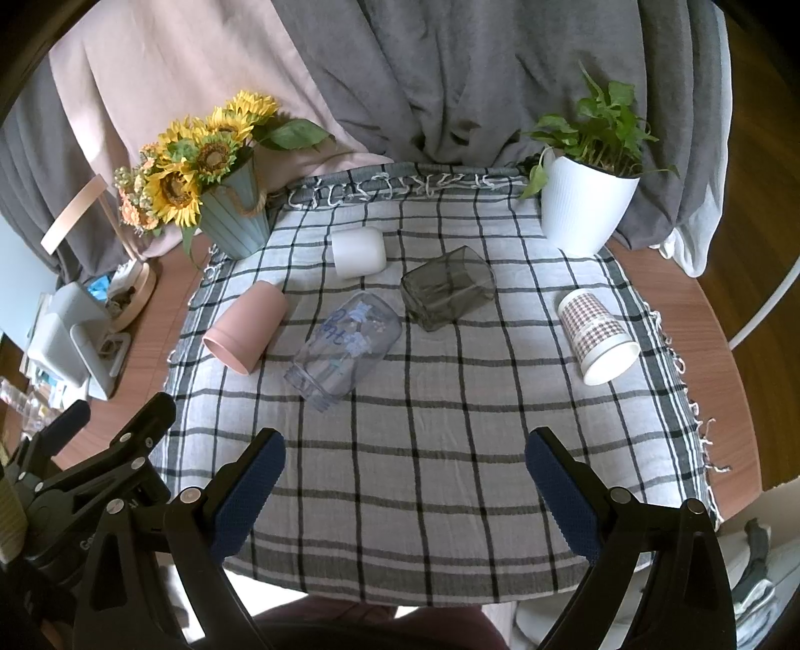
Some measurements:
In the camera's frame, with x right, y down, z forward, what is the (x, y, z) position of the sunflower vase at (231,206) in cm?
(-26.2, -20.8, 38.1)

